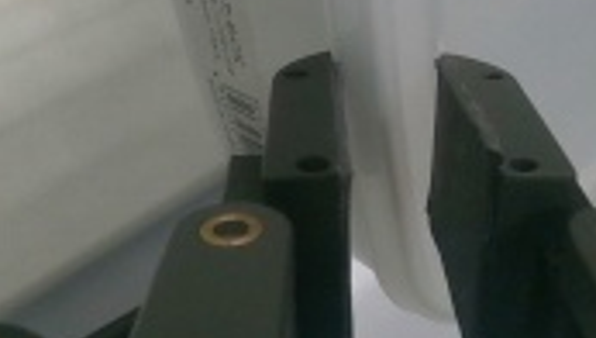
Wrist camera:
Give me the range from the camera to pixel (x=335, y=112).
0.098 metres
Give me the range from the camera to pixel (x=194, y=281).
0.068 metres
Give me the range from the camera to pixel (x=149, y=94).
0.324 metres
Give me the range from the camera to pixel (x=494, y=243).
0.081 metres
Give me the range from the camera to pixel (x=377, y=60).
0.110 metres
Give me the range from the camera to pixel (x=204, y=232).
0.076 metres
